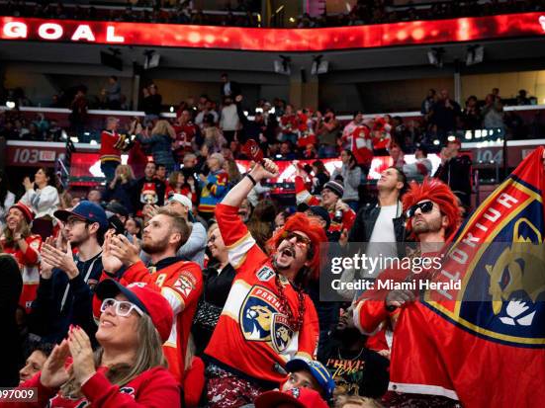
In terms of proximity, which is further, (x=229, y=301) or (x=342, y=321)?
(x=342, y=321)

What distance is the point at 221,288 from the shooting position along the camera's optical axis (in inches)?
204

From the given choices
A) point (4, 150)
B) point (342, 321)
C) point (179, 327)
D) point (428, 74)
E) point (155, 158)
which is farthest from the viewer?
point (428, 74)

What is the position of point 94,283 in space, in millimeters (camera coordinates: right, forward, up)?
(-1254, 4995, -557)

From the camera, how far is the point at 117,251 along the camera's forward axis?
164 inches

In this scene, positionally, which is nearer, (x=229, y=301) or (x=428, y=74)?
(x=229, y=301)

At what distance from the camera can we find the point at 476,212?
14.7ft

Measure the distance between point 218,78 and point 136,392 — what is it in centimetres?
2488

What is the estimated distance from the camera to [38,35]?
2305 cm

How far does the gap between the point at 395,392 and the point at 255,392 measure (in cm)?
85

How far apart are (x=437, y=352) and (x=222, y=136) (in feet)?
40.9

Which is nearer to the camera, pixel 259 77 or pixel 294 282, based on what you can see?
pixel 294 282

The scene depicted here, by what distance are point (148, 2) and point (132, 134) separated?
11917 mm

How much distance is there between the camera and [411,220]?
476cm

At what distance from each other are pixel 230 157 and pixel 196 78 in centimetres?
1528

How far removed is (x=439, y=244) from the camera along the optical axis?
15.0 feet

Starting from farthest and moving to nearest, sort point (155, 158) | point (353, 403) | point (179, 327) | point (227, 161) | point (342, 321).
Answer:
1. point (155, 158)
2. point (227, 161)
3. point (342, 321)
4. point (179, 327)
5. point (353, 403)

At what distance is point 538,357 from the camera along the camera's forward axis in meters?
4.04

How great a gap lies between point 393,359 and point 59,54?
76.5ft

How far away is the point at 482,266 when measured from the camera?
4248 millimetres

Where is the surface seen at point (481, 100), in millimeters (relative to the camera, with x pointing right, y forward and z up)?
(7204, 24624, 3586)

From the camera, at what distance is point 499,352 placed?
3982mm

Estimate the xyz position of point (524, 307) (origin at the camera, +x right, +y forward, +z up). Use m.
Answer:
(1.47, 4.16, -0.60)
